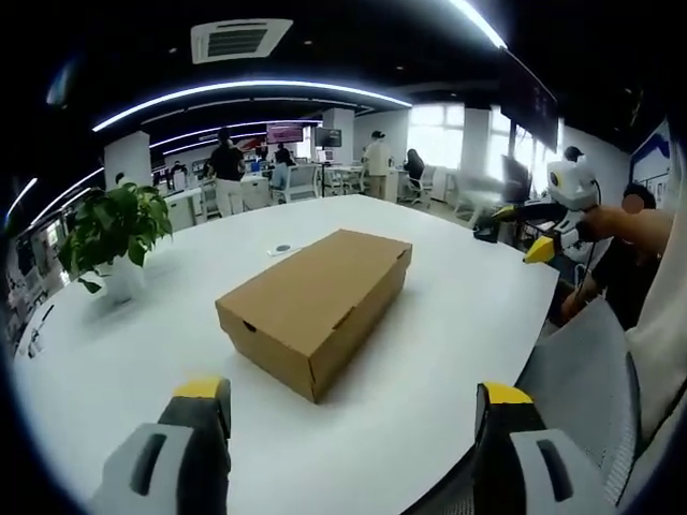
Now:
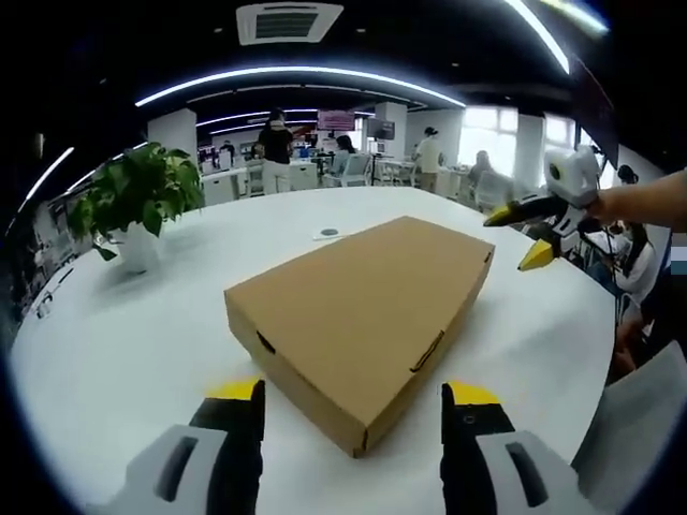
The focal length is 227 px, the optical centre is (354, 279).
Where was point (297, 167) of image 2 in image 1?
[250, 183]
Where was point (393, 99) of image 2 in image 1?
[340, 105]
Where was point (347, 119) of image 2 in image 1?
[295, 130]
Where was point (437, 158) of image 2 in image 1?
[385, 160]
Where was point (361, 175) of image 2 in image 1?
[310, 185]
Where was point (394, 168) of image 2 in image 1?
[343, 174]
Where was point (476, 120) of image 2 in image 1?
[422, 119]
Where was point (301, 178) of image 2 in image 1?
[253, 194]
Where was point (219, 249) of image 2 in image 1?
[192, 273]
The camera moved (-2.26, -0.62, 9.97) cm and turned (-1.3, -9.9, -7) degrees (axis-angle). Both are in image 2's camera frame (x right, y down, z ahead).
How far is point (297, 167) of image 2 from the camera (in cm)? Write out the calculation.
Match in image 1: (250, 183)
Lens distortion: too large to triangulate
Depth ≈ 263.6 cm
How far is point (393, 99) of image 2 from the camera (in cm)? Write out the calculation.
Match in image 1: (340, 105)
Lens distortion: too large to triangulate
Depth ≈ 443.8 cm
